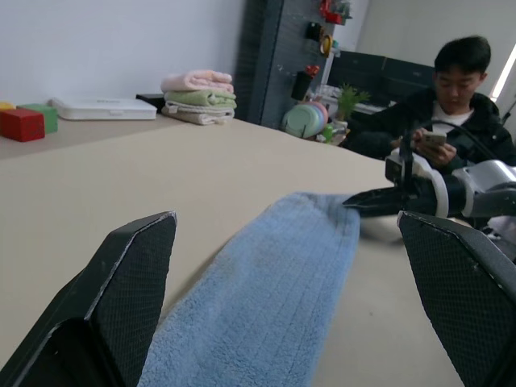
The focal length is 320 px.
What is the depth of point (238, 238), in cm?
30.1
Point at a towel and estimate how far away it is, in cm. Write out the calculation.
Pixel: (214, 98)
Endpoints: (164, 95), (234, 100)
Apparent size = sqrt((234 - 164)**2 + (100 - 95)**2) = 70 px
Real size ~ 18.4 cm
Depth = focal length * real size / apparent size = 320 * 18.4 / 70 = 84.1 cm
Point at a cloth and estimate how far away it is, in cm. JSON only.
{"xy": [250, 326], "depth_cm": 21.1}
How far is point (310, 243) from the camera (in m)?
0.33
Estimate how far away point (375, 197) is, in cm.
40.1
